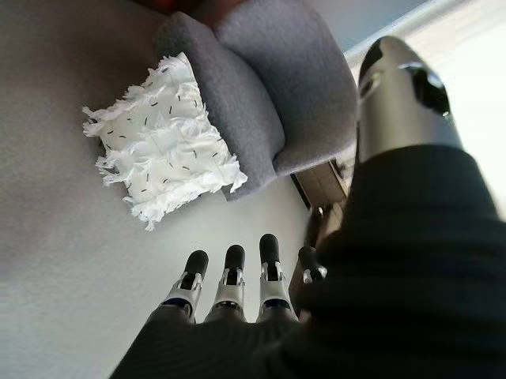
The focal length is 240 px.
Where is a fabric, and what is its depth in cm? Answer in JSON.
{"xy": [169, 157], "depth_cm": 70.7}
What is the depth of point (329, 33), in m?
1.152
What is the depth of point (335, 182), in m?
2.211
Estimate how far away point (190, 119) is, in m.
0.695
